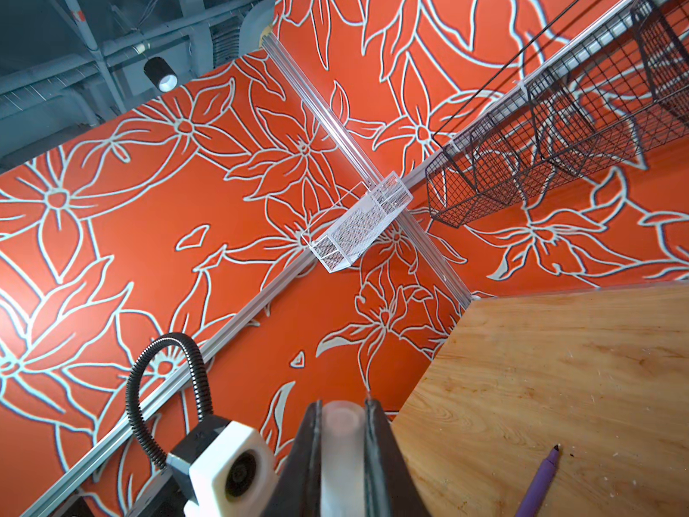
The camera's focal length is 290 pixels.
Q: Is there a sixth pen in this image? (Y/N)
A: N
